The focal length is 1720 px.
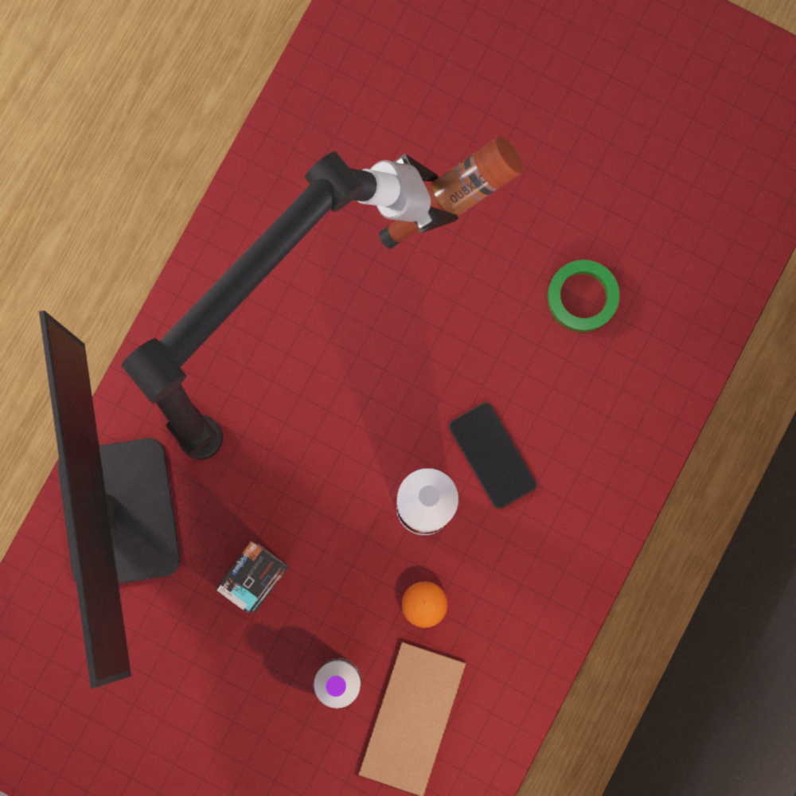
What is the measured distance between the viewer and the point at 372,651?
269.1 centimetres

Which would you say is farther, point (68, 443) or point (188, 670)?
point (188, 670)

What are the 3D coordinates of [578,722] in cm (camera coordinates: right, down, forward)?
(36.9, 66.3, 351.9)

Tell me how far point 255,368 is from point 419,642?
1.656 ft

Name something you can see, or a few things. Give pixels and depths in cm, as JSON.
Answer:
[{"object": "box", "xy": [251, 577], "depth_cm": 253.8}]

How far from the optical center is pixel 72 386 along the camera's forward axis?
2.426 metres

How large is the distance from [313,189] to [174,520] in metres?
0.751

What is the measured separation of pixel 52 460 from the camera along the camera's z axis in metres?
3.572

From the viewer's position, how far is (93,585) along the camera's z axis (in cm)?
233.7

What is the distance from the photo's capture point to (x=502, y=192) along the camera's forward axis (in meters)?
2.776

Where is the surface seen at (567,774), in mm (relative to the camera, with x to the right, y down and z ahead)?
(345, 768, 3507)

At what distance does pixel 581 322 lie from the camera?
272.8 cm

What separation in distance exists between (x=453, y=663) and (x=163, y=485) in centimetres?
53.2

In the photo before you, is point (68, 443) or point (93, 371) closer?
point (68, 443)

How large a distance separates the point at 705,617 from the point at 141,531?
1245 mm

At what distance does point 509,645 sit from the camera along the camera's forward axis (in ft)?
8.838

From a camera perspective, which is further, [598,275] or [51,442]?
[51,442]

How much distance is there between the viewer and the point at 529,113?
2791mm
